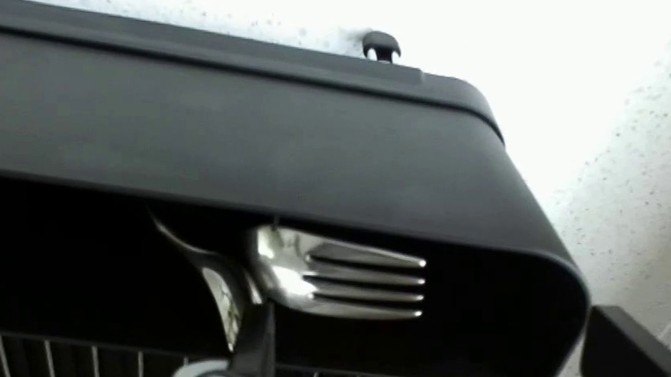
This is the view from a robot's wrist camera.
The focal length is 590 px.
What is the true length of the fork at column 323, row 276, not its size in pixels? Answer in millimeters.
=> roughly 51 mm
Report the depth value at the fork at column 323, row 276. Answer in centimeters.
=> roughly 16.7 cm
